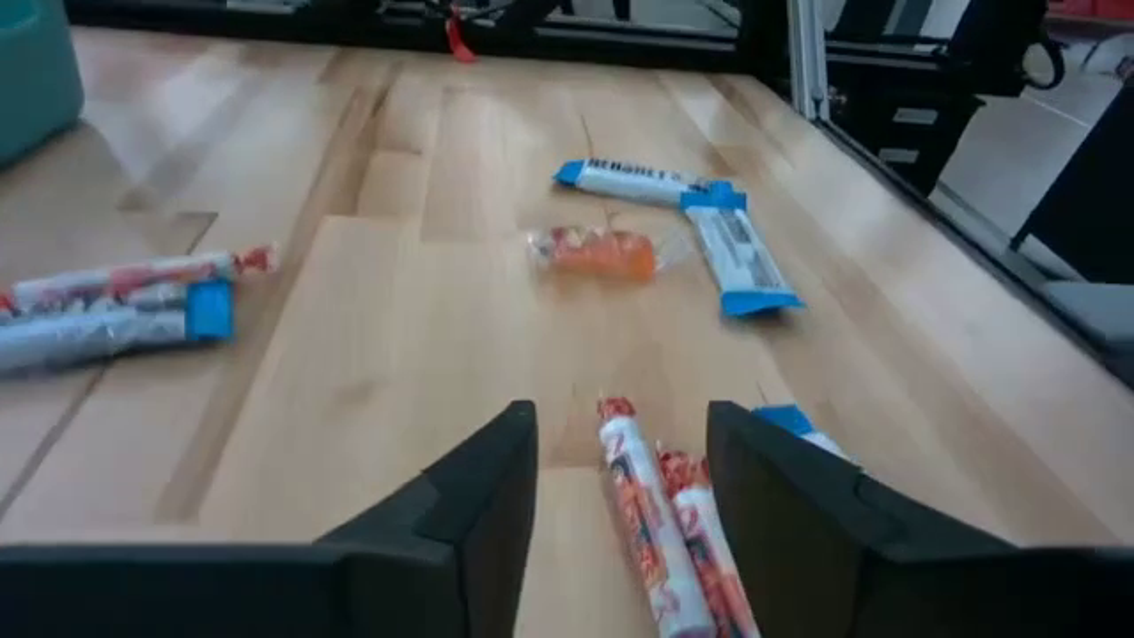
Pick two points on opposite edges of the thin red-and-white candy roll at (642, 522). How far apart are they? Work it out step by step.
Real size: about 1.3 cm
Edge pixels: (624, 529), (673, 512)
Size in pixels = sqrt((673 - 624)^2 + (529 - 512)^2) = 52 px
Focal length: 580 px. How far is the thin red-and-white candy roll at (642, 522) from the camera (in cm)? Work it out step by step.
Depth = focal length * real size / size in pixels = 580 * 1.3 / 52 = 14.5 cm
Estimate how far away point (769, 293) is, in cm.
23.1
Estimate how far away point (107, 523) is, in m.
0.138
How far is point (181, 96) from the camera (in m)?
0.348
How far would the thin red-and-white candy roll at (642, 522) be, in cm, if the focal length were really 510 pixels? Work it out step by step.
Depth = focal length * real size / size in pixels = 510 * 1.3 / 52 = 12.8 cm
